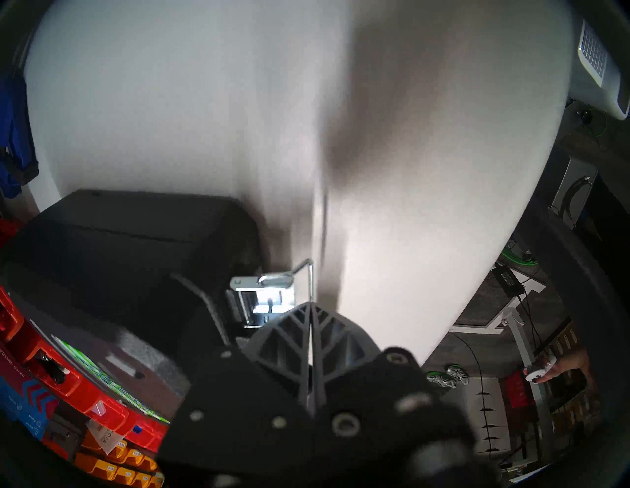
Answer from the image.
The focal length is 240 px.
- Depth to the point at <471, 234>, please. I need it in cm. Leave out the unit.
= 14.6
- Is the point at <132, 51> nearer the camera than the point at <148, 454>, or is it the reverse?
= point at <132, 51>
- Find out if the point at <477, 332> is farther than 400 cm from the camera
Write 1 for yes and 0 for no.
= 0
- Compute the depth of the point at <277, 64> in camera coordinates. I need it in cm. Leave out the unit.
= 11.0
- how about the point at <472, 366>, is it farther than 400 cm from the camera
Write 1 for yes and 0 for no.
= 0
